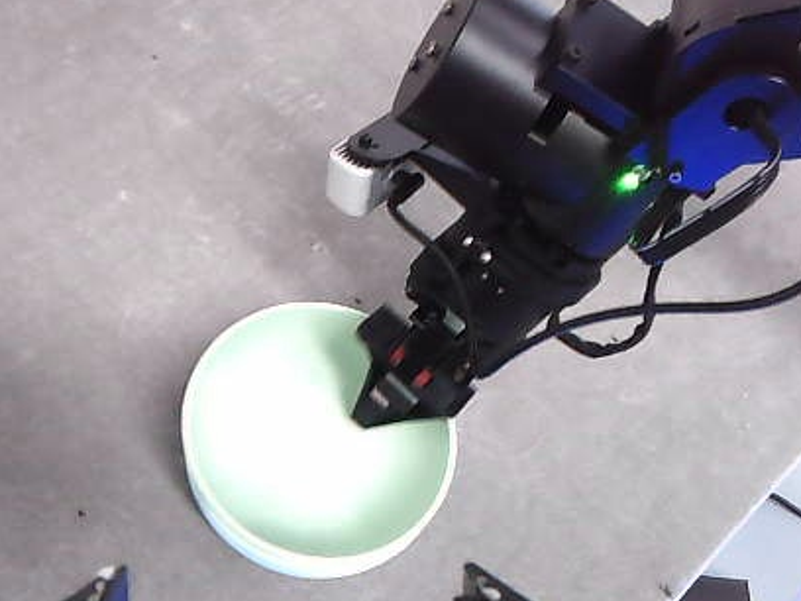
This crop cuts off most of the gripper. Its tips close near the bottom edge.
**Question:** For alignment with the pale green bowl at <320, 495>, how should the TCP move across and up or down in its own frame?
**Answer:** right by 1.5 cm and down by 12.9 cm

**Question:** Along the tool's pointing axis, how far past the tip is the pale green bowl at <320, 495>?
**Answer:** approximately 30.5 cm

